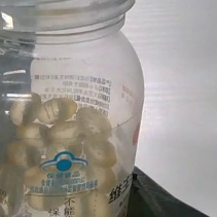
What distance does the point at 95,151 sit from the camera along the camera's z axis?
9.4cm

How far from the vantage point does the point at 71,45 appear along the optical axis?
83 mm

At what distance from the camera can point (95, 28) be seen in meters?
0.08

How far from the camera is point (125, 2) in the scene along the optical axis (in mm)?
88

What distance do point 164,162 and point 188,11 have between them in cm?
11.2

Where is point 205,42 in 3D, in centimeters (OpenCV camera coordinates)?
(6.8, -4.7, 30.2)

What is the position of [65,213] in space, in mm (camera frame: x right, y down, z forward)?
(-11, 26, 98)

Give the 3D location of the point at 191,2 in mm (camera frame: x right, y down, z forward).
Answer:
(59, -77, 305)

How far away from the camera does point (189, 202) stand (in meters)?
0.30

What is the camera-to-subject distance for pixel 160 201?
0.347 feet

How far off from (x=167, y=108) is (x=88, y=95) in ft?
0.74

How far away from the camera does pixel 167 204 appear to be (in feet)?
0.34

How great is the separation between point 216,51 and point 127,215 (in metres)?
0.20

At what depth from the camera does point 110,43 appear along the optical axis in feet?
0.30

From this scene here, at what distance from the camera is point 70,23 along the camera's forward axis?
8.0cm
